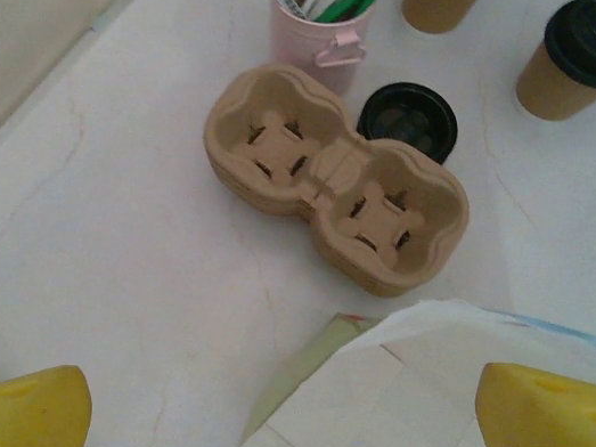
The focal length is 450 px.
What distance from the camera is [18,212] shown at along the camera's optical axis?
1.337 feet

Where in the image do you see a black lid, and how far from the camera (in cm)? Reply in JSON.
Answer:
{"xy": [582, 57], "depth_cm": 37.7}

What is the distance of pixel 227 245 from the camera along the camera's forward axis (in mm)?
411

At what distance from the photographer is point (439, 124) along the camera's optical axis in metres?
0.42

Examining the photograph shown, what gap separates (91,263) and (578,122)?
19.84 inches

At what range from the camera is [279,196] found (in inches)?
13.26

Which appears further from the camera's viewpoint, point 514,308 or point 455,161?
point 455,161

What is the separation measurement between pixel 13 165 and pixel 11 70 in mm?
101

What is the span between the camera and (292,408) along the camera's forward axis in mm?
373

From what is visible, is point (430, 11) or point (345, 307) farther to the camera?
point (430, 11)

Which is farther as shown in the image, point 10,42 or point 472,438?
point 10,42

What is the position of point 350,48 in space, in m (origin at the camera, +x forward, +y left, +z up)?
(0.386, -0.045, 0.150)

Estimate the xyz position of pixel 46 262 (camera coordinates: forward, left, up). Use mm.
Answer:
(395, 230, -36)

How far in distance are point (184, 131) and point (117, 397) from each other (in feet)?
0.83

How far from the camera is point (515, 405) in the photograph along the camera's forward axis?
82mm

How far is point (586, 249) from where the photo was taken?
1.420 ft

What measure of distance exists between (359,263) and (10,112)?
1.289 feet

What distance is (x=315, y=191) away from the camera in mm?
348
